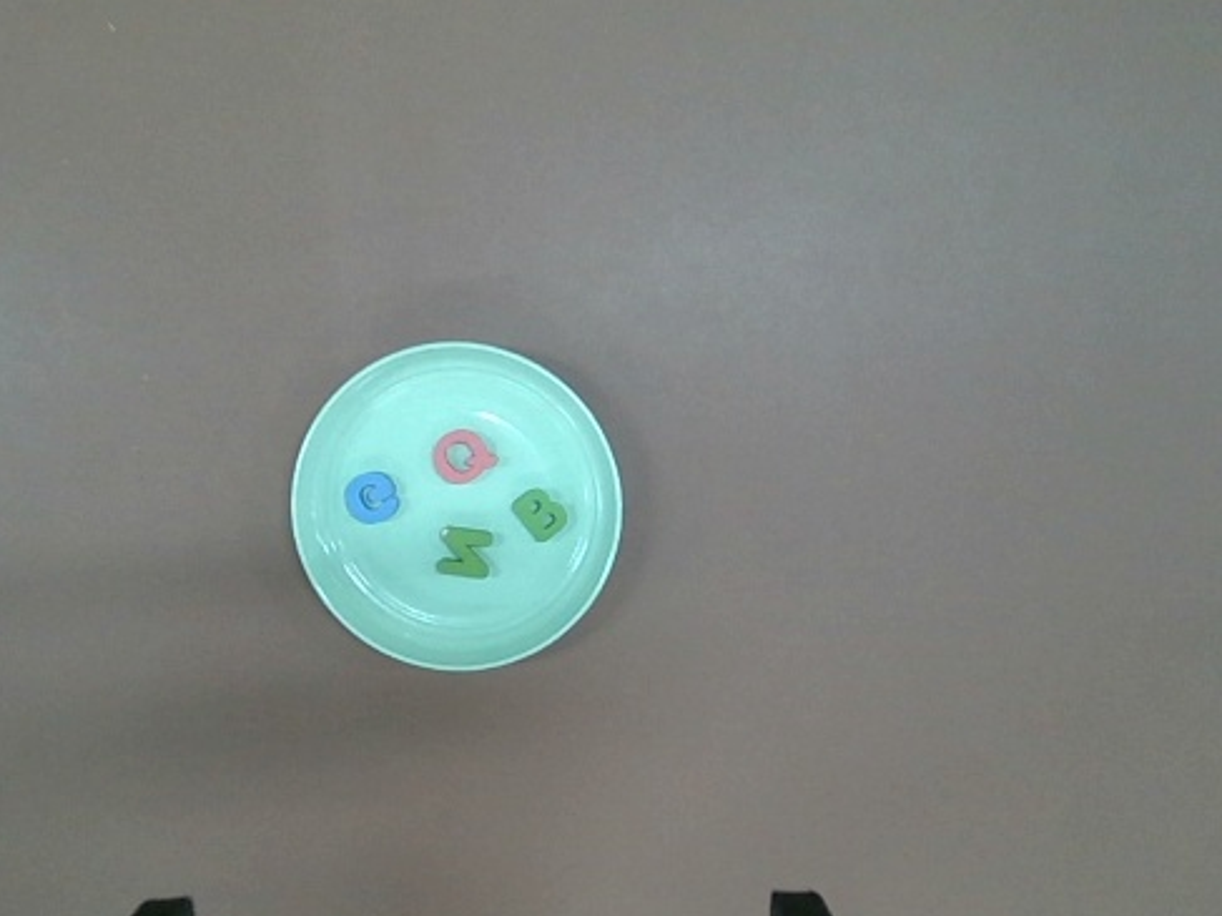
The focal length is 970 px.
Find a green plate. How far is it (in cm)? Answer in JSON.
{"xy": [412, 616], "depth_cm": 61.0}
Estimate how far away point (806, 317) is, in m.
0.580
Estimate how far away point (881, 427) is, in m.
0.591
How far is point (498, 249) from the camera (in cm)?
57.8
